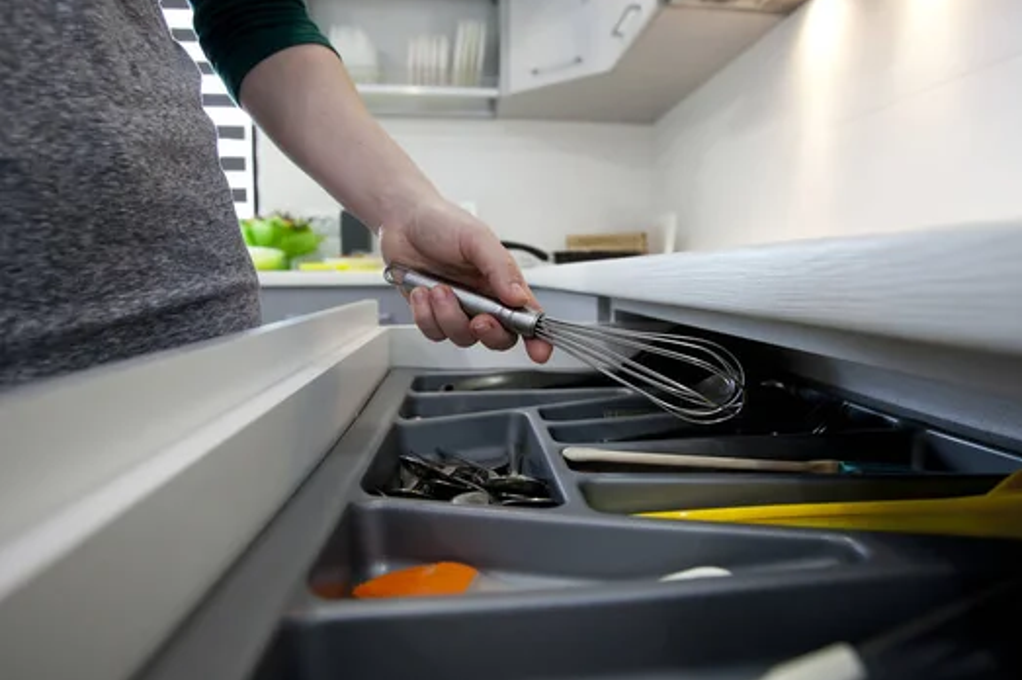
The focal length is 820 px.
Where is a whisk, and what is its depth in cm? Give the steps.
Position in the image: (614, 358)
Edges: (383, 272), (743, 397)
Span in pixels = √((743 - 383)² + (397 - 272)²) = 381 px
Actual span ≈ 24.3 cm
Distance from the camera = focal length × actual span / span in pixels = 820 × 24.3 / 381 = 52.3 cm
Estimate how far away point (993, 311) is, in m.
0.23
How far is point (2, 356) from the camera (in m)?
0.31
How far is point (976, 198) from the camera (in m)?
0.69
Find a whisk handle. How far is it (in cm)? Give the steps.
Position in the image: (468, 299)
Edges: (385, 270), (536, 327)
Span in pixels = √((536 - 385)² + (327 - 270)²) = 161 px
Actual span ≈ 10.1 cm
Distance from the camera = focal length × actual span / span in pixels = 820 × 10.1 / 161 = 51.4 cm
